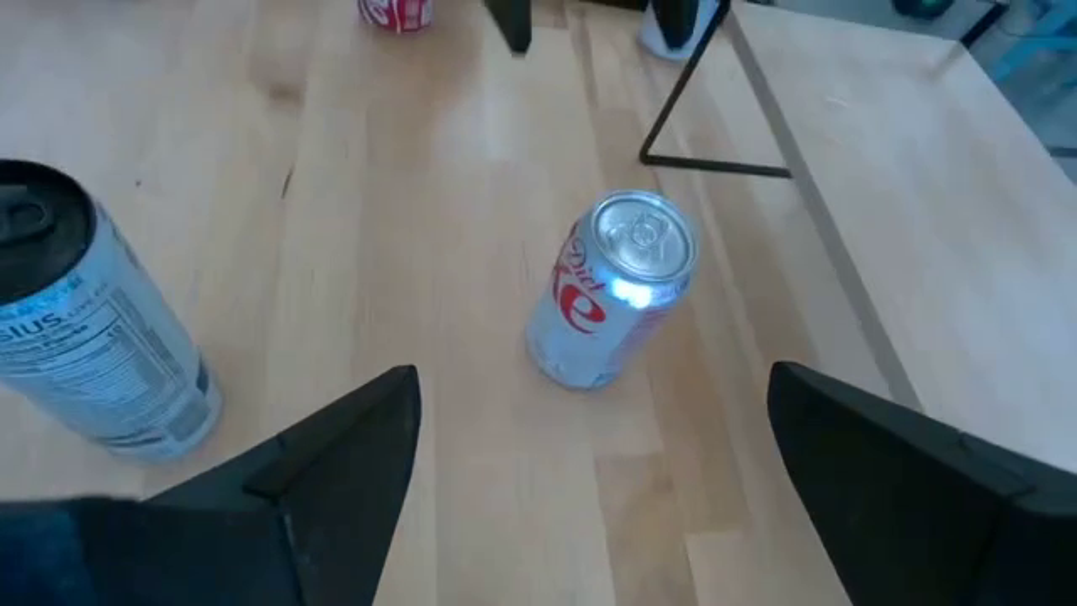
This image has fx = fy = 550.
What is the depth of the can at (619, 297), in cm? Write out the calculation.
Physical span ≈ 6.1 cm
Edge pixels: (560, 248), (655, 327)
Span in pixels = √((655 - 560)² + (327 - 248)²) = 124 px
Depth = focal length × physical span / span in pixels = 550 × 6.1 / 124 = 27.1 cm
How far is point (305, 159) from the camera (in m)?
0.396
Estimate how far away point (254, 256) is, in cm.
34.5
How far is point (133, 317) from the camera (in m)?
0.189
